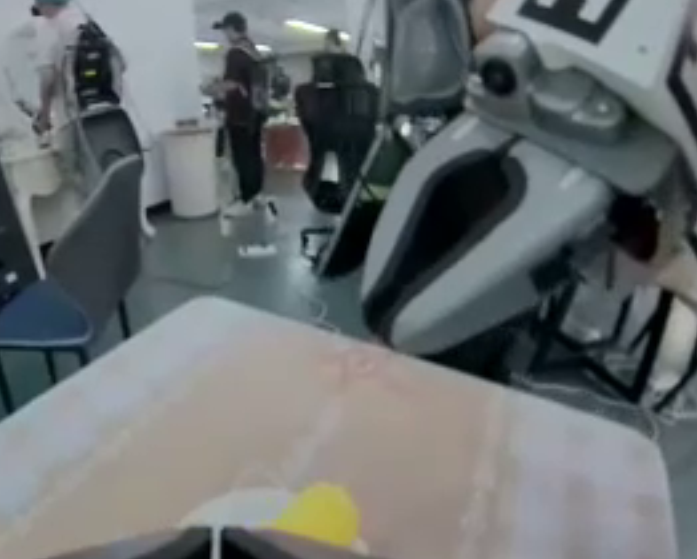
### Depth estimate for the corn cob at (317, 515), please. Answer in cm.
Approx. 24.8 cm.

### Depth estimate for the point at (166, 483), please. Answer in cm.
Approx. 29.0 cm.

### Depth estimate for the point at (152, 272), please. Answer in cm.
Approx. 231.9 cm.

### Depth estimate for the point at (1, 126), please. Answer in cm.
Approx. 180.4 cm.

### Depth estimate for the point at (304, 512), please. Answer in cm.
Approx. 25.0 cm.

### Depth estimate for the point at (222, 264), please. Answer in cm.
Approx. 248.4 cm.

